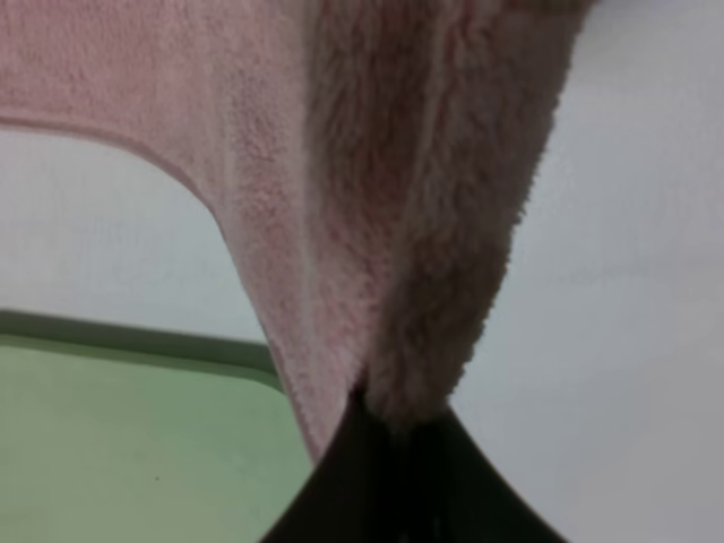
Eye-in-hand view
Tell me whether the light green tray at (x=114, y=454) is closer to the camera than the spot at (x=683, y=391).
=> No
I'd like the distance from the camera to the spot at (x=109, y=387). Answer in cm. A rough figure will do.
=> About 33 centimetres
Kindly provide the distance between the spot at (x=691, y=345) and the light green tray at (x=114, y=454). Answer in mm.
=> About 275 millimetres
